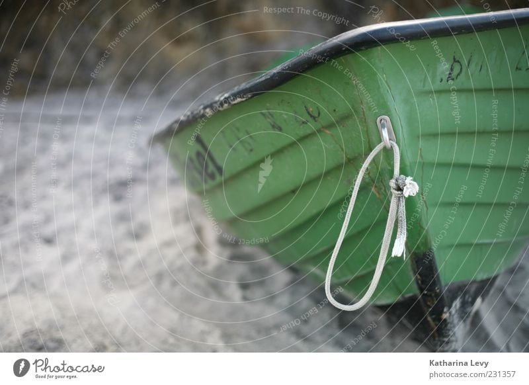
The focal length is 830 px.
[request] How far is the looped rope located at (395, 210) from where the picture was taken? Measure in meters.
[reply] It's roughly 1.63m from the lens.
[request] Is the camera closer to pixel (377, 181) than to pixel (261, 228)? (Y/N)
[reply] Y
[request] What's the distance to the metal eyelet located at (385, 130) from the camera position? Measure in meters.
[reply] Close to 1.60m.
[request] What's the distance from my viewpoint to pixel (325, 204)? Measure in meters.
[reply] Approximately 1.79m.
[request] Between the metal eyelet located at (385, 130) and the looped rope located at (395, 210), what's the distance? Measure in meters.
[reply] It's about 0.16m.
